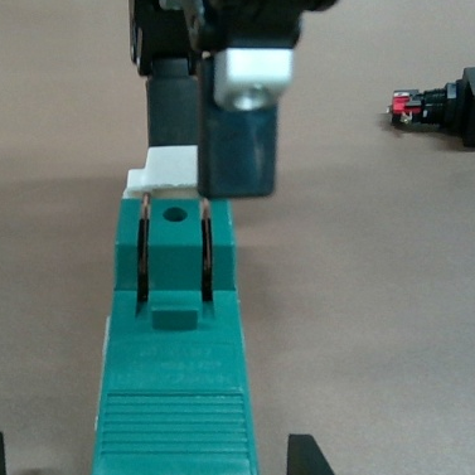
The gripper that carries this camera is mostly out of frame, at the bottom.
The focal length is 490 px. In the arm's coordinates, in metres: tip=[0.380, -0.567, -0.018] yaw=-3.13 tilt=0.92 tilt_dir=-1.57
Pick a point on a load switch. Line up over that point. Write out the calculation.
Load switch: at (173, 386)
Spot straight below the gripper: (145, 462)
Offset right in the picture ≈ 0.009 m
Offset up in the picture ≈ 0.002 m
Picture right, in the arm's axes = (cos(yaw), sin(yaw)) = (cos(-3.13), sin(-3.13)) = (-1.000, -0.012)
Picture up, in the arm's axes = (-sin(yaw), cos(yaw)) = (0.012, -1.000)
Move = offset right × picture right + offset up × picture up = 0.009 × (-1.000, -0.012) + 0.002 × (0.012, -1.000) = (-0.009, -0.002) m
New position = tip + move = (0.380, -0.567) + (-0.009, -0.002) = (0.371, -0.569) m
Distance to move = √((-0.009)² + (-0.002)²) = 0.009 m
Already lined up (within 0.02 m)? 0.009 < 0.02, so yes
